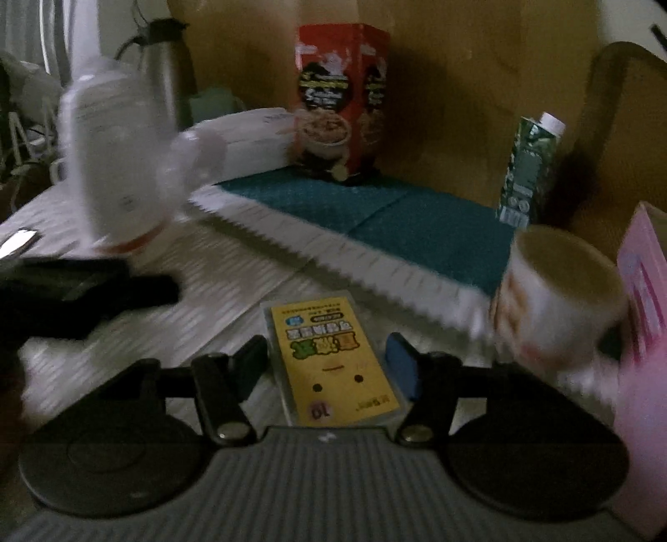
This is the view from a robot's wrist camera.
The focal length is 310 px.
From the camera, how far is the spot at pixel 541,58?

0.224 metres

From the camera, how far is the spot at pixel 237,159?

0.344 metres

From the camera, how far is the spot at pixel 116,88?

0.155 metres

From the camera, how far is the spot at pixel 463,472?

0.042 metres

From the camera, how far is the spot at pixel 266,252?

0.237 metres

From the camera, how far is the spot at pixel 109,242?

0.202 metres

